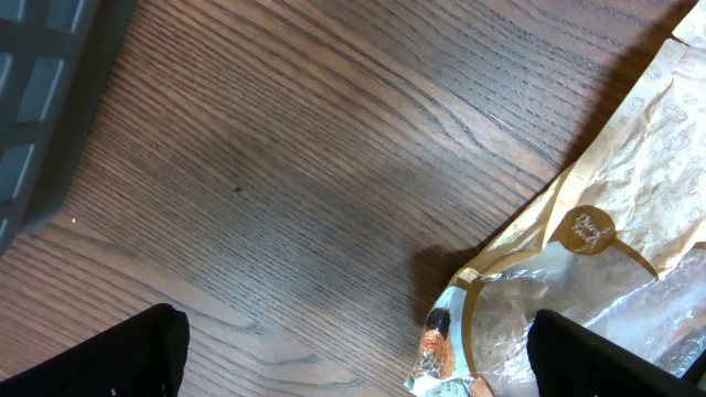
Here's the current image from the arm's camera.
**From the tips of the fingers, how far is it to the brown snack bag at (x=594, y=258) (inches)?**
~5.0 in

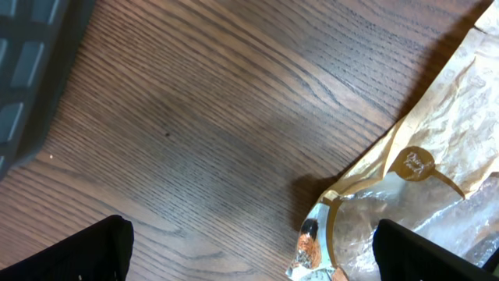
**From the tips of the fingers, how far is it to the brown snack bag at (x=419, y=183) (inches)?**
~5.0 in

